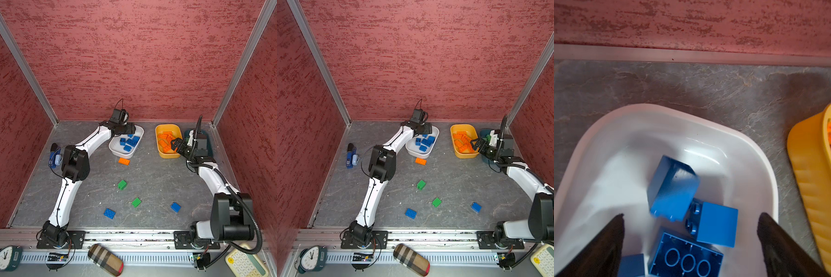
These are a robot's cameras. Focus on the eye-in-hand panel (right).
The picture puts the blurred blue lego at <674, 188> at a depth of 14.1 cm.
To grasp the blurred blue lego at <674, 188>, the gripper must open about 4.2 cm.
